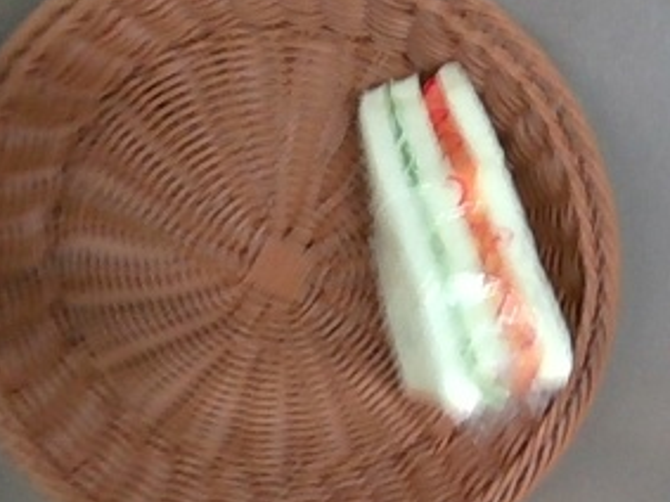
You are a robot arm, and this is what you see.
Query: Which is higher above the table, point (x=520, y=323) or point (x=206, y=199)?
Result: point (x=520, y=323)
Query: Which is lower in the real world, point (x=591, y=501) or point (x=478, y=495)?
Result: point (x=591, y=501)
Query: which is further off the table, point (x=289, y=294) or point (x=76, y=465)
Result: point (x=76, y=465)
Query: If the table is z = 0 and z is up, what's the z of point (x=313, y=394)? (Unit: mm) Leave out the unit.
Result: 15
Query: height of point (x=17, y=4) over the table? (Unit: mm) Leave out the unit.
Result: 0
